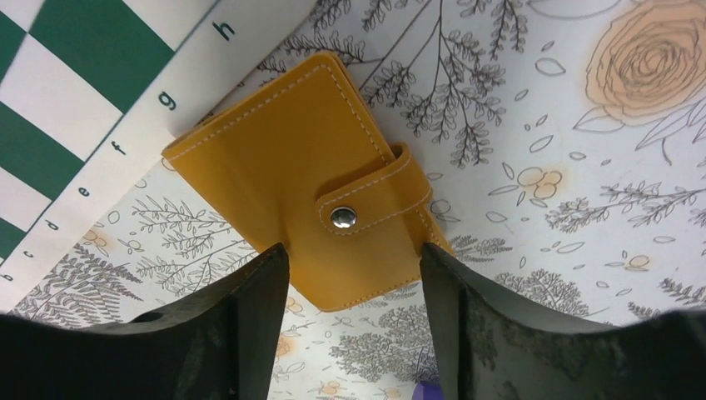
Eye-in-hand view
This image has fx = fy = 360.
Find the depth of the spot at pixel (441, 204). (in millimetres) Estimated at 152 mm.
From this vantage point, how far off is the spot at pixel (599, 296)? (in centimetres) 17.6 cm from the camera.
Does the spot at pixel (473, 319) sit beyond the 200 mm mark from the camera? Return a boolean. false
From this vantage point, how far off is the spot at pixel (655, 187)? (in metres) Approximately 0.136 m.
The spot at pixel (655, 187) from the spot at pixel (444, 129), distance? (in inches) About 3.3 in, straight-line.
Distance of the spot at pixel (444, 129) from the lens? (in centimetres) Roughly 13.1 cm from the viewpoint.
